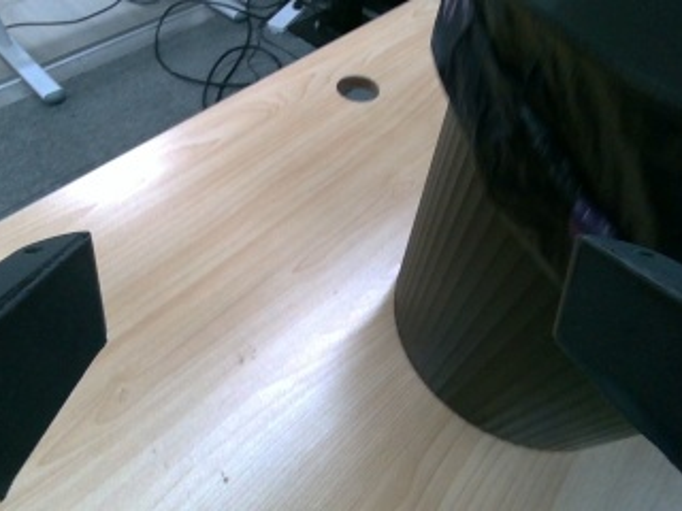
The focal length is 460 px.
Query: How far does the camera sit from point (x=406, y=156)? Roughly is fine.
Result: 19 inches
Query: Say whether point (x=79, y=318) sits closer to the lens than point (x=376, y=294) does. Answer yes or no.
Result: yes
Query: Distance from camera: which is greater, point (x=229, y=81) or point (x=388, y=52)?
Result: point (x=229, y=81)
